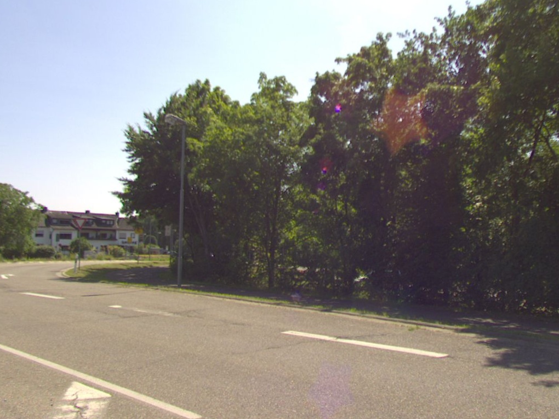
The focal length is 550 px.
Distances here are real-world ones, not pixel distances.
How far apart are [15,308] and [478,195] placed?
1291cm

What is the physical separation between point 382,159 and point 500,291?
5088 mm

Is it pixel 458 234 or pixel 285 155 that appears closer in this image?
pixel 458 234

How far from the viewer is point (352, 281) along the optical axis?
68.0ft

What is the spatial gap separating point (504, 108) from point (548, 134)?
11.8 ft

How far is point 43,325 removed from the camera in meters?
10.1

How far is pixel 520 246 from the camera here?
14.0 m

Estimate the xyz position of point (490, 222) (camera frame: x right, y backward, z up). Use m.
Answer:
(6.06, -15.38, -0.34)

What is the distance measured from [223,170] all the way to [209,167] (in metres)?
1.79

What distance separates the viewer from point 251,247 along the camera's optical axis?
2905 cm

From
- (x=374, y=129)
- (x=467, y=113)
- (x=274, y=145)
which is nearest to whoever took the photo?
(x=467, y=113)

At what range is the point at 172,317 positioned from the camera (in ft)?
35.1

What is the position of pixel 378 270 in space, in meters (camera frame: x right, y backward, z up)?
(3.35, -18.30, -2.01)

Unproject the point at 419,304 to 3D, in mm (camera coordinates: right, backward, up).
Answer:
(4407, -16882, -2902)

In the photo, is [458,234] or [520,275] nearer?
[520,275]

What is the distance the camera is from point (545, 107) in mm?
11436

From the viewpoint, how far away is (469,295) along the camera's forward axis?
15695 millimetres

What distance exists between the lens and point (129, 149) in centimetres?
3319

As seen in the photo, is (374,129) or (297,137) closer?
(374,129)

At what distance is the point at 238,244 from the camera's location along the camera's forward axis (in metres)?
29.4

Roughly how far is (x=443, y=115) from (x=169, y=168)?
19068 mm

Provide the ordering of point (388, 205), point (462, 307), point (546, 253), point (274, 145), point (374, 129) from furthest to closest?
point (274, 145) → point (374, 129) → point (388, 205) → point (462, 307) → point (546, 253)

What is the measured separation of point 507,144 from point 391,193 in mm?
5596
